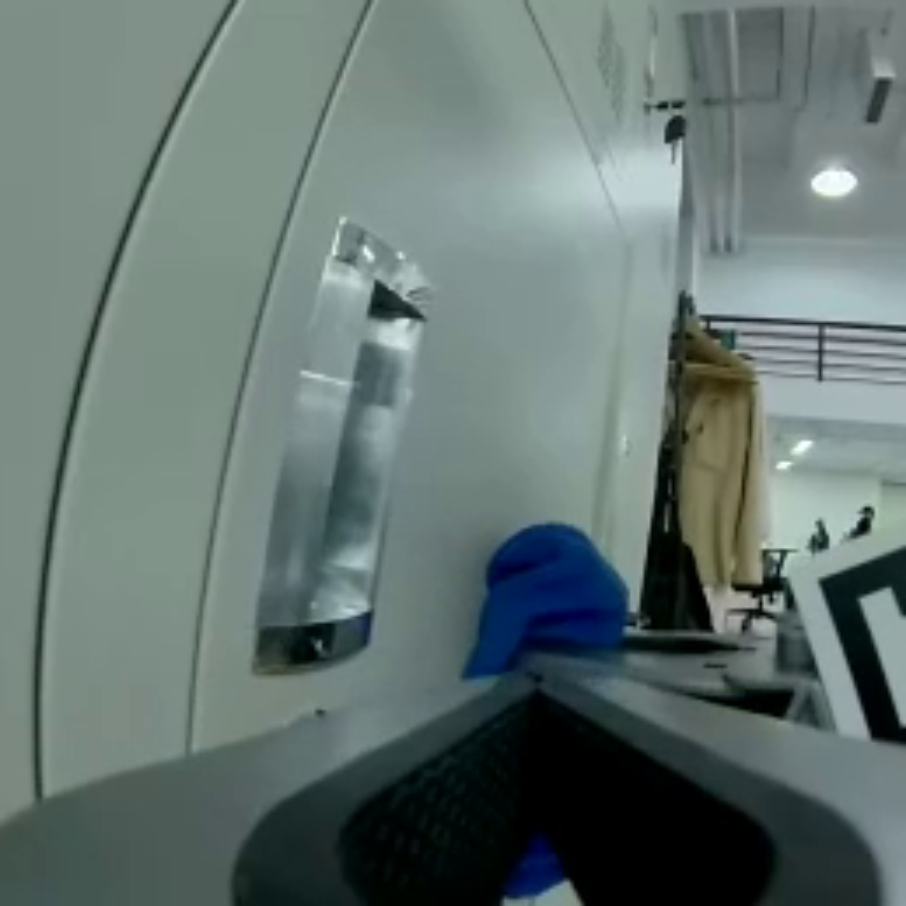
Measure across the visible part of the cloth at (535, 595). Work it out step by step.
Actual size: about 5.5 cm
Edge pixels: (480, 609), (616, 577)
Size in the image = sqrt((616 - 480)^2 + (609 - 577)^2) = 140 px
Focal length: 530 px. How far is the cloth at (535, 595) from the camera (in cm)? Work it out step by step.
Depth = focal length * actual size / size in the image = 530 * 5.5 / 140 = 20.8 cm
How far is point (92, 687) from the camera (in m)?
0.067
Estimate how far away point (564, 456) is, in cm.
28.9
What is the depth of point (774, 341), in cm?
520.9
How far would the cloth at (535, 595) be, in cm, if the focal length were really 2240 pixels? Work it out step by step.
Depth = focal length * actual size / size in the image = 2240 * 5.5 / 140 = 88.0 cm
